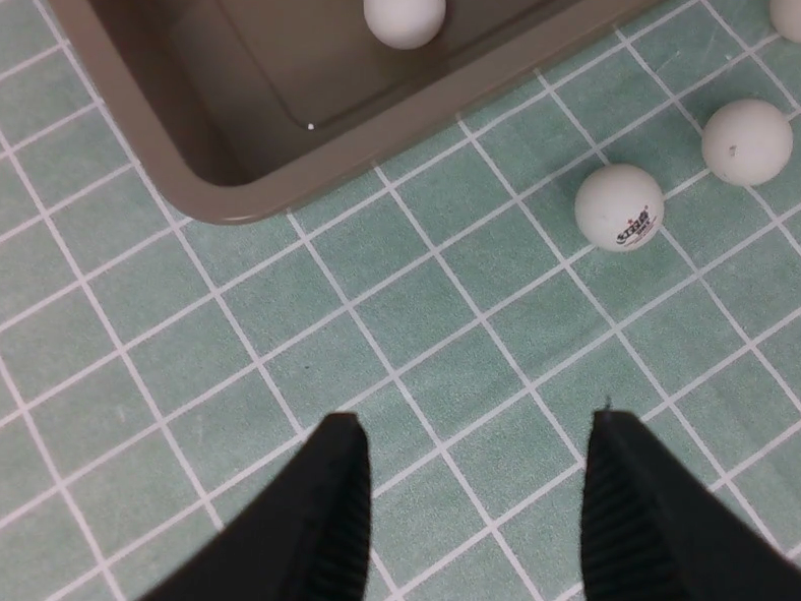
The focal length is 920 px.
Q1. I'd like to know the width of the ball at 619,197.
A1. 3.9 cm

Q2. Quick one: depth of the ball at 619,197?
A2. 40.5 cm

